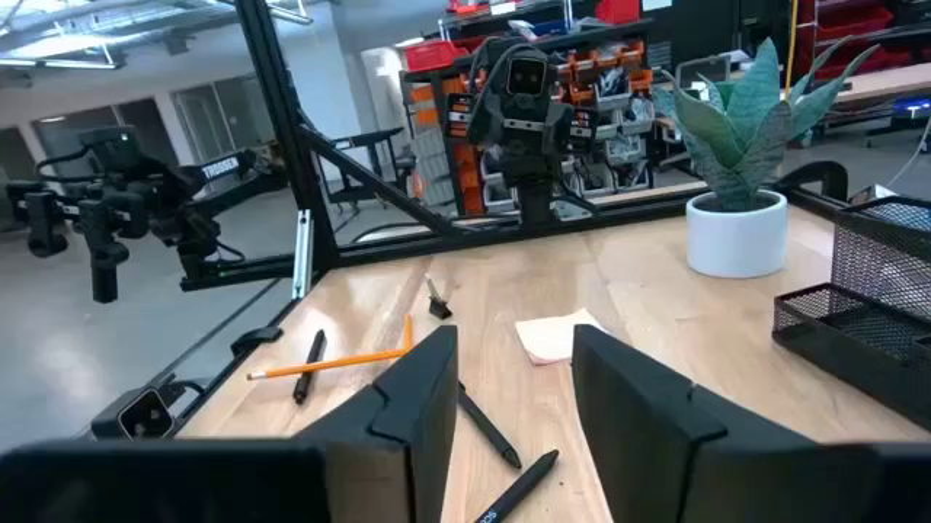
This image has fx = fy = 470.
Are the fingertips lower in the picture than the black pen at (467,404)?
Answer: no
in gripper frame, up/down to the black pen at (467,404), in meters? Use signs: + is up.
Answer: -0.181
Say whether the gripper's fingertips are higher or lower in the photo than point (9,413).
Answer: higher
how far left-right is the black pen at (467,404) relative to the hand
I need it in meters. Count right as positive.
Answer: -0.011
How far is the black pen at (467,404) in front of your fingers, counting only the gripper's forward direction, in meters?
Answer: 0.216
